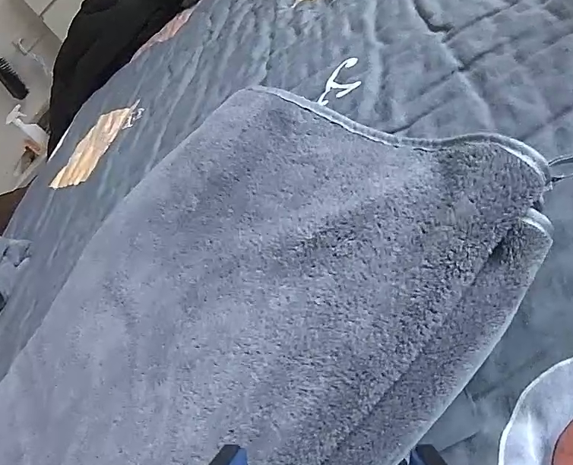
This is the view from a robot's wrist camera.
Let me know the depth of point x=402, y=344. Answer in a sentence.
The z-distance from the camera to point x=402, y=344 is 18.3 cm.

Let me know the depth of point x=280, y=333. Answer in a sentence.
The z-distance from the camera to point x=280, y=333 is 22.1 cm.

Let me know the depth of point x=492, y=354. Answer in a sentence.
The z-distance from the camera to point x=492, y=354 is 20.9 cm.

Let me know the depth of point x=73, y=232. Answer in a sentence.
The z-distance from the camera to point x=73, y=232 is 69.7 cm.

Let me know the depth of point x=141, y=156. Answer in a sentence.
The z-distance from the camera to point x=141, y=156 is 70.8 cm.

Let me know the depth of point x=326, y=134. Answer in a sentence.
The z-distance from the camera to point x=326, y=134 is 30.5 cm.

